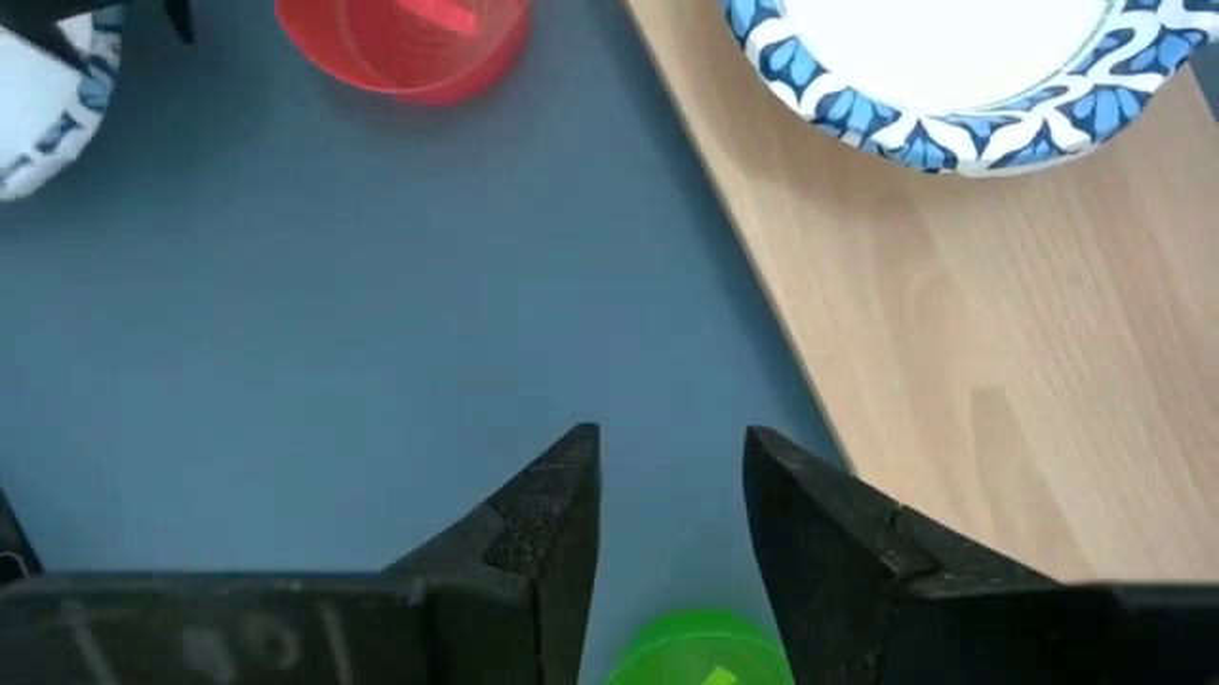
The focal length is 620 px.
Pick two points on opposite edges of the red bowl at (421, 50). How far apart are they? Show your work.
True size ≈ 10.0 cm
Edge pixels: (301, 52), (519, 52)
Size in the image = 519 − 301 = 218 px
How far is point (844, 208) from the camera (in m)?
0.265
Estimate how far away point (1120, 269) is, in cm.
25.9
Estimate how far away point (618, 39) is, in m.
0.316
